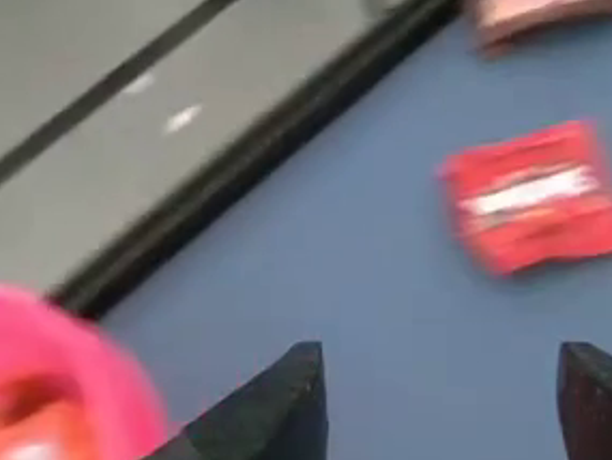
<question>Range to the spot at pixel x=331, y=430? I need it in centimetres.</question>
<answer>The spot at pixel x=331, y=430 sits about 29.8 centimetres away.</answer>
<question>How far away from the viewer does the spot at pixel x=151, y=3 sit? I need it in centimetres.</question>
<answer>185.6 centimetres, roughly.</answer>
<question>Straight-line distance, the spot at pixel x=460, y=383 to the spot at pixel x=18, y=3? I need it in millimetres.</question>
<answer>Somewhere around 2004 millimetres.</answer>
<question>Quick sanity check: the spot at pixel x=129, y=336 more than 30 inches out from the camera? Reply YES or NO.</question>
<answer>NO</answer>
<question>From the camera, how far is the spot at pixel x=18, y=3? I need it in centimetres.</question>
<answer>Its depth is about 198.7 centimetres.</answer>
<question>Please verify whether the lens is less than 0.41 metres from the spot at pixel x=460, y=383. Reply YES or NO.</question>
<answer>YES</answer>
